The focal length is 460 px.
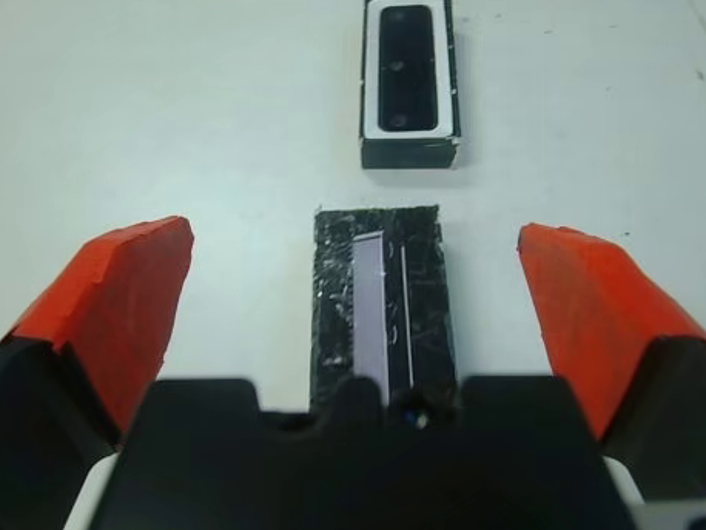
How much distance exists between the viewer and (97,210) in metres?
0.246

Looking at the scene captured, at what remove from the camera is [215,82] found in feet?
0.918

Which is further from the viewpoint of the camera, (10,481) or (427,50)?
(427,50)

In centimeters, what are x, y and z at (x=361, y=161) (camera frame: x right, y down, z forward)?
(0.4, -5.4, 24.3)

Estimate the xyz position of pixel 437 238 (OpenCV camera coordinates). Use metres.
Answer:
(0.034, -0.011, 0.188)

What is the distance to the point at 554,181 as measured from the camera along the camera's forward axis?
22.7 cm

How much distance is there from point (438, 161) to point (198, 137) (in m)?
0.134

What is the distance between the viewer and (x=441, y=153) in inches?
8.88

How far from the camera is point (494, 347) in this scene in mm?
194

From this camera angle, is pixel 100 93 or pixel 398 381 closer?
pixel 398 381

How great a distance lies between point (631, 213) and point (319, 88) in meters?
0.176

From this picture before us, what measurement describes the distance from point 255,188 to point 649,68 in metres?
0.223

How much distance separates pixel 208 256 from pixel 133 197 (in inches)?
2.33

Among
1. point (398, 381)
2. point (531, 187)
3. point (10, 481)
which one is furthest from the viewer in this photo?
point (531, 187)

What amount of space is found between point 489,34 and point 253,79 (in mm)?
141

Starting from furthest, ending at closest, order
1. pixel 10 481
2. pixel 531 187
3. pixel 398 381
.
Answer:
pixel 531 187 → pixel 398 381 → pixel 10 481

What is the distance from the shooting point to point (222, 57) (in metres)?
0.289

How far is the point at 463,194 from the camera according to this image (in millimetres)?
228

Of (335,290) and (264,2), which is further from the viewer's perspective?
(264,2)

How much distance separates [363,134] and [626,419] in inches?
6.95

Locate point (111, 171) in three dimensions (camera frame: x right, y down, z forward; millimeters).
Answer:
(-132, -51, 257)

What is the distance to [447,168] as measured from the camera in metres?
0.236

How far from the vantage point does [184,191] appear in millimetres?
246
